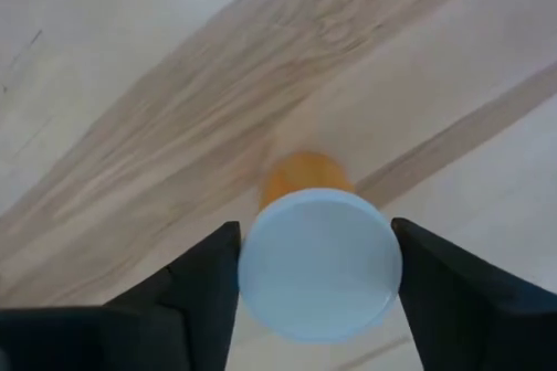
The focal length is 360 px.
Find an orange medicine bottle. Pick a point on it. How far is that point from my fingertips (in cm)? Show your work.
Where the fingertips would meet: pixel (313, 238), depth ≈ 11.0 cm
Orange medicine bottle: pixel (303, 178), depth ≈ 13.4 cm
Ahead = object depth - fingertip depth = 13.4 - 11.0 = 2.4 cm
Right of the fingertips ≈ -0.1 cm
Down from the fingertips ≈ -1.8 cm
Straight-line distance = √(ahead² + right² + down²) = √(2.4² + (-0.1)² + (-1.8)²) = 3.0 cm
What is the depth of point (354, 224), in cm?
8.9
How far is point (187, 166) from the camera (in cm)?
15.5
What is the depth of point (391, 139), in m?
0.151
